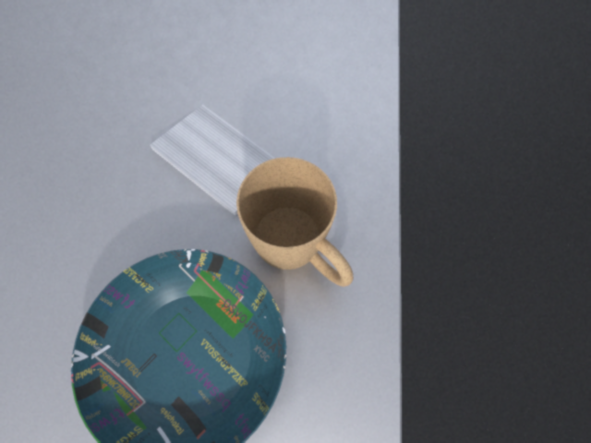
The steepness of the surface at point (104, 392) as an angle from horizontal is 49 deg.
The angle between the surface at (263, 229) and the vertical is 89 deg.
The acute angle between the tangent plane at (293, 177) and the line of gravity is 4 deg.
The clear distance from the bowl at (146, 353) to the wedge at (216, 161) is 5cm.
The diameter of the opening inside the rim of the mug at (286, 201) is 7cm.
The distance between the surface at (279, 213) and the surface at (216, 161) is 8cm.
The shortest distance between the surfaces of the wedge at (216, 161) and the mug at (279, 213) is 2cm.
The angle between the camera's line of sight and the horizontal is 69 deg.
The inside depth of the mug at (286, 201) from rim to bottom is 8cm.
